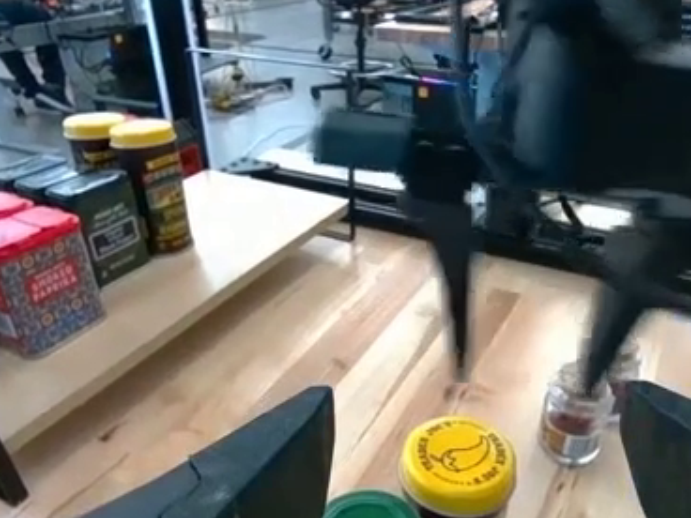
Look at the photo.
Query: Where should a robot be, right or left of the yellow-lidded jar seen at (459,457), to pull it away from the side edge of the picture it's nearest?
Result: left
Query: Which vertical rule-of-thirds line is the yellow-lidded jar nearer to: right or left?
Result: right
